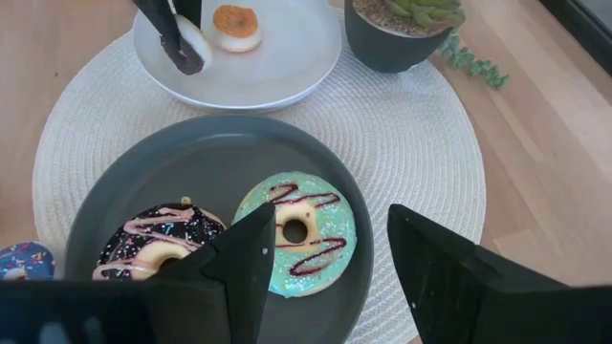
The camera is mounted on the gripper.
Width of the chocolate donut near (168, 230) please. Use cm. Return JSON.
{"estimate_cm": 3.3}
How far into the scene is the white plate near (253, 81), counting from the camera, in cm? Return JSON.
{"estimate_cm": 29.0}
